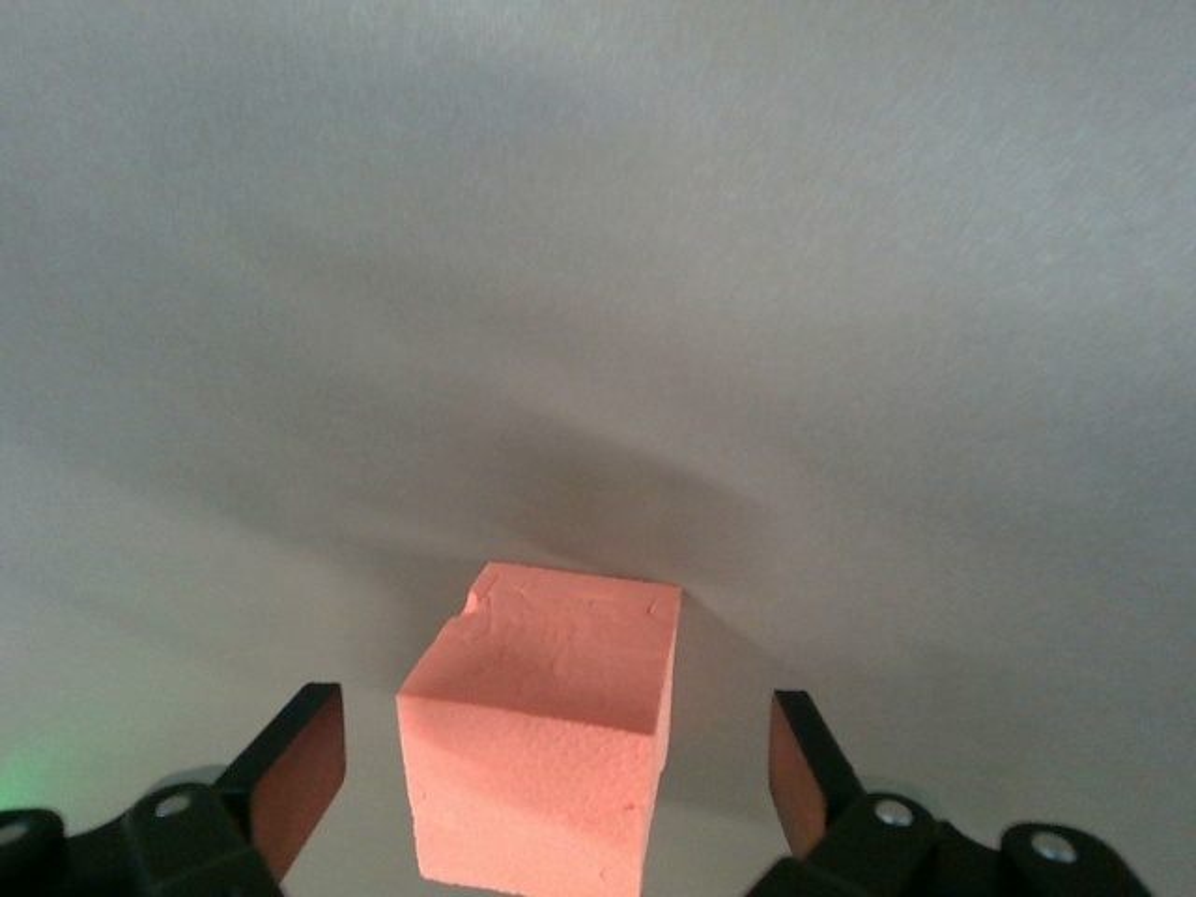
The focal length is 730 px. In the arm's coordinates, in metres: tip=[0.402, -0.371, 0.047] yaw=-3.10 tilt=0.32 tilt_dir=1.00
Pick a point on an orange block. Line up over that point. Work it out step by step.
Orange block: at (542, 748)
Where the gripper would land: (558, 730)
Gap right in the image: about -0.002 m
Gap up in the image: about 0.002 m
Image right, in the arm's axes = (cos(yaw), sin(yaw)) = (cos(-3.10), sin(-3.10)) = (-0.999, -0.042)
Image up, in the arm's axes = (-sin(yaw), cos(yaw)) = (0.042, -0.999)
Move = gap right * image right + gap up * image up = -0.002 * (-0.999, -0.042) + 0.002 * (0.042, -0.999) = (0.002, -0.002) m
Goal = tip + move = (0.402, -0.371) + (0.002, -0.002) = (0.404, -0.373) m
Length of the move = sqrt(0.002^2 + (-0.002)^2) = 0.003 m
Already lined up (within 0.02 m)? 0.003 < 0.02, so yes
